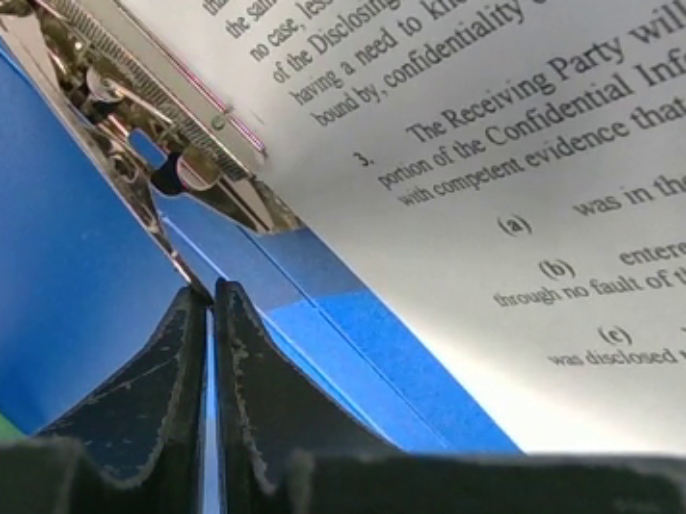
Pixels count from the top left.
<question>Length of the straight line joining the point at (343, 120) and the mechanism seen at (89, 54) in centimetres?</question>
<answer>5.1 centimetres.</answer>
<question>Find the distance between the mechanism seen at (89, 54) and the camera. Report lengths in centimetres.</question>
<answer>12.5 centimetres.</answer>
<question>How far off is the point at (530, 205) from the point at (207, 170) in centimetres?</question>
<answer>6.0 centimetres.</answer>
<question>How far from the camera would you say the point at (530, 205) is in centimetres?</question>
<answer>10.0 centimetres.</answer>
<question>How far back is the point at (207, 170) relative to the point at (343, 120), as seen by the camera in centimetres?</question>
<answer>2.8 centimetres.</answer>
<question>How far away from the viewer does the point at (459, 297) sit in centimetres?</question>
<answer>12.4 centimetres.</answer>
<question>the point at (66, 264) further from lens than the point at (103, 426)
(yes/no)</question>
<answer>Yes.</answer>
